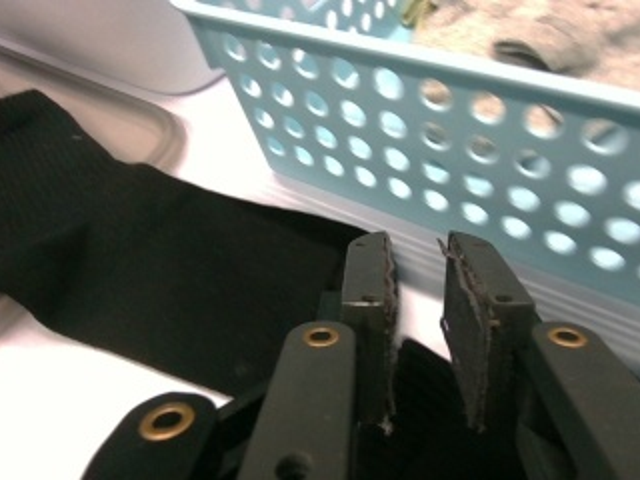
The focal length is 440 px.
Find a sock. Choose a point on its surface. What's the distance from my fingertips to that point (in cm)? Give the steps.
Where the fingertips would meet: at (413, 265), depth ≈ 11.2 cm
Sock: at (173, 273), depth ≈ 17.1 cm
Forward = object depth - fingertip depth = 17.1 - 11.2 = 5.9 cm
Right of the fingertips ≈ -9.0 cm
Down from the fingertips ≈ 0.6 cm
Straight-line distance = √(forward² + right² + down²) = √(5.9² + (-9.0)² + 0.6²) = 10.8 cm
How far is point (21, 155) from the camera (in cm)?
21.4
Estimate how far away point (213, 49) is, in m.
0.15
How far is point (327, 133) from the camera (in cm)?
16.1
